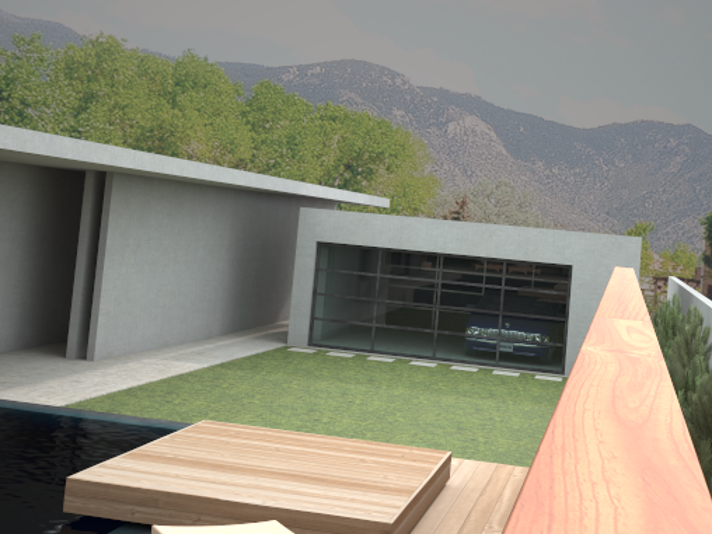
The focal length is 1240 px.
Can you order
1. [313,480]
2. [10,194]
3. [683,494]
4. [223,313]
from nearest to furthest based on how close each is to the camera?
1. [683,494]
2. [313,480]
3. [10,194]
4. [223,313]

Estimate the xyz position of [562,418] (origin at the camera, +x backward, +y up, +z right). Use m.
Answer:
(-1.40, -0.17, 0.23)

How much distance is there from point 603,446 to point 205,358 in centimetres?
2064

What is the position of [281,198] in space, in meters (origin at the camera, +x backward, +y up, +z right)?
(-29.29, 1.63, -1.77)

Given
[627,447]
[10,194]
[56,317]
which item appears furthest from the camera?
[56,317]

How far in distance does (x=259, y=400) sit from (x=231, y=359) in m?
4.55

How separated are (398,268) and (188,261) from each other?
426cm

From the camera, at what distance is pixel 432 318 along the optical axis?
24.8 metres

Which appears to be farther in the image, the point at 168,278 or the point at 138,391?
the point at 168,278

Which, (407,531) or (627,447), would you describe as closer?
(627,447)

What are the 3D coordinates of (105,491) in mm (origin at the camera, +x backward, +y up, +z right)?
(-7626, -1324, -1492)

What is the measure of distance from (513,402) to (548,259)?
5.29 metres

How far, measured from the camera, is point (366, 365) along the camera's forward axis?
23.1 m

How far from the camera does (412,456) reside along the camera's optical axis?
937cm

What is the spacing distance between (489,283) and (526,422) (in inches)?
286

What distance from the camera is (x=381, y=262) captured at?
2503 cm

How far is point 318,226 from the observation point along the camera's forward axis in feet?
82.5

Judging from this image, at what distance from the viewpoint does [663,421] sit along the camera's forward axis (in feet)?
4.75

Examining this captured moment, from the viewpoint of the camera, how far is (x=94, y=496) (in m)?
7.64

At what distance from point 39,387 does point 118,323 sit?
4.08 m

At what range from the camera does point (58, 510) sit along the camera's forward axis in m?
7.89

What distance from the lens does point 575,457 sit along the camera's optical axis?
1157 mm

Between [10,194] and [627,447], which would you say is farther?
[10,194]
